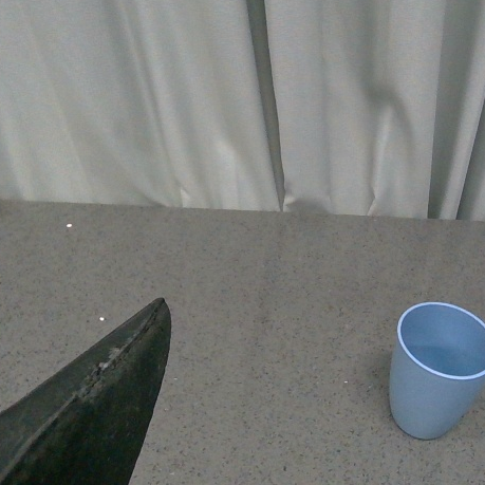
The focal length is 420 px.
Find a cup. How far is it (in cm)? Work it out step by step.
Position in the image: (445, 357)
Edges: (430, 439), (453, 306)
Size in pixels = √((453 - 430)² + (439 - 306)²) = 135 px
Real size ≈ 11.9 cm
Depth = focal length × real size / size in pixels = 420 × 11.9 / 135 = 37.0 cm
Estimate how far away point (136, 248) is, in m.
0.575
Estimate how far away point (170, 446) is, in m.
0.355
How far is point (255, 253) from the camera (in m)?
0.588
